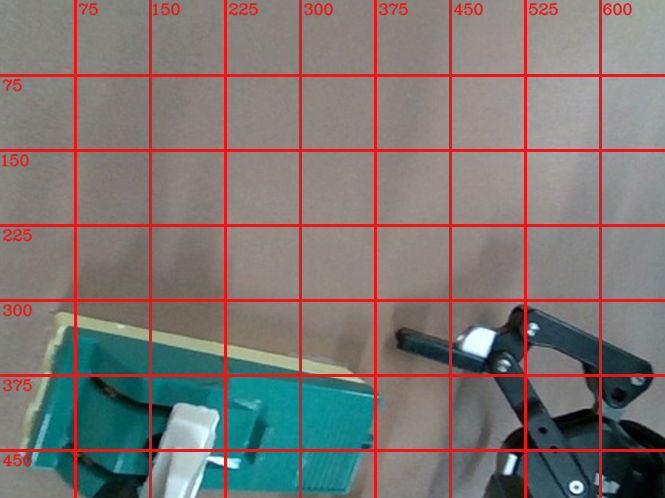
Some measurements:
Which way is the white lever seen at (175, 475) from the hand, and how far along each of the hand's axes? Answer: Looks like 3 cm left, 1 cm up and 1 cm back.
